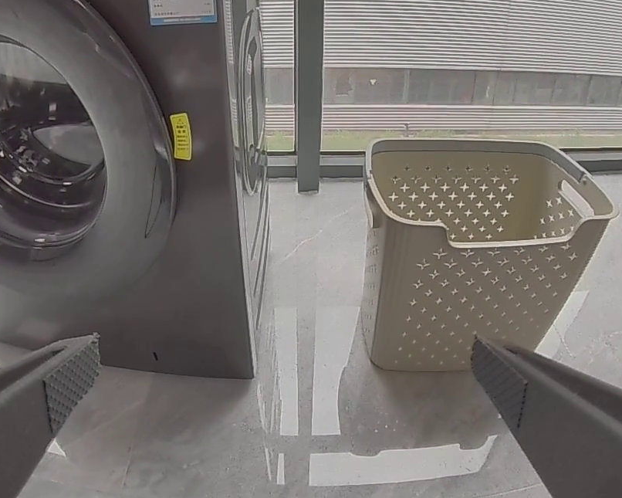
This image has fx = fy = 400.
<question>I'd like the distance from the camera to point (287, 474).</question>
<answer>Approx. 59.3cm.</answer>
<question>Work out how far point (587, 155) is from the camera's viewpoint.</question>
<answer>Approx. 130.5cm.</answer>
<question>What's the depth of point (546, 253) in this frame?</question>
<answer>Approx. 54.6cm.</answer>
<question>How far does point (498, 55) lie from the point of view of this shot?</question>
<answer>Approx. 104.9cm.</answer>
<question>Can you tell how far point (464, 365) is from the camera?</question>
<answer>Approx. 71.9cm.</answer>
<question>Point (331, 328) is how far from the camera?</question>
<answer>Approx. 81.0cm.</answer>
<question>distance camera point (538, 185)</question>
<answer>Approx. 71.4cm.</answer>
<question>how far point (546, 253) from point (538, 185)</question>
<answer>Approx. 23.0cm.</answer>
